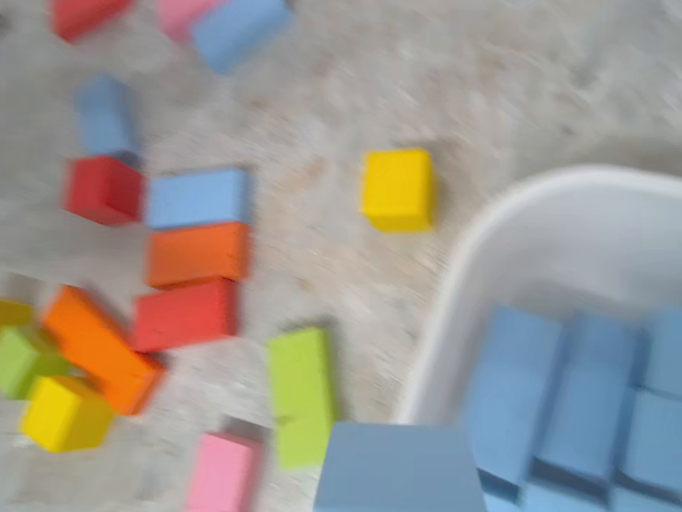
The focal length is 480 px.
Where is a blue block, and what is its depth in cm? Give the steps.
Pixel: (251, 16)
Opposite edges: (224, 1), (259, 45)
Span in pixels = √((259 − 224)² + (45 − 1)²) = 56 px
Real span ≈ 3.5 cm
Depth = focal length × real span ÷ span in pixels = 480 × 3.5 ÷ 56 = 30.0 cm
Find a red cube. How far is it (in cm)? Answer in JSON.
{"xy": [104, 194], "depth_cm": 28.6}
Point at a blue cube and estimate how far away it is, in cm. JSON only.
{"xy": [681, 439], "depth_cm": 17.3}
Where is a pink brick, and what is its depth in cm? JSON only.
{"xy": [227, 454], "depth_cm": 24.5}
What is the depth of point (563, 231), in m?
0.202
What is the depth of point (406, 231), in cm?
25.6
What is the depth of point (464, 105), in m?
0.261
